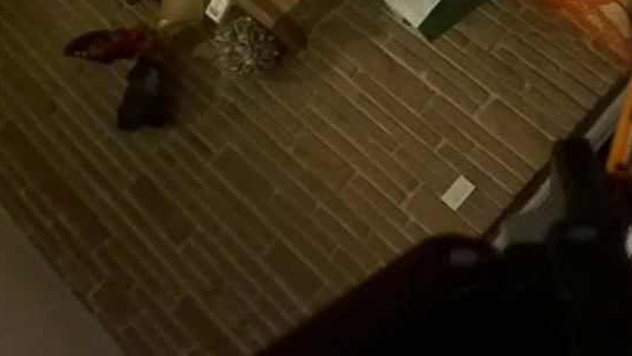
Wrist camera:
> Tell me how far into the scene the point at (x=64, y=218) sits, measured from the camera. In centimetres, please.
The point at (x=64, y=218) sits about 367.7 cm away.
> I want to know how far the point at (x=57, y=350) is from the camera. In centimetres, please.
Estimated at 303.2 cm.
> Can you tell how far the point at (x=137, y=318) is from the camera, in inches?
The camera is 136.7 in from the point at (x=137, y=318).
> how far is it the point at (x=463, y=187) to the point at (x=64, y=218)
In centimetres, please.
It's about 162.9 cm.
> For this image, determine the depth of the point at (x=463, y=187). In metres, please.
Somewhere near 3.134 m.
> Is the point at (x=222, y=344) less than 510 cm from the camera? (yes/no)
Yes
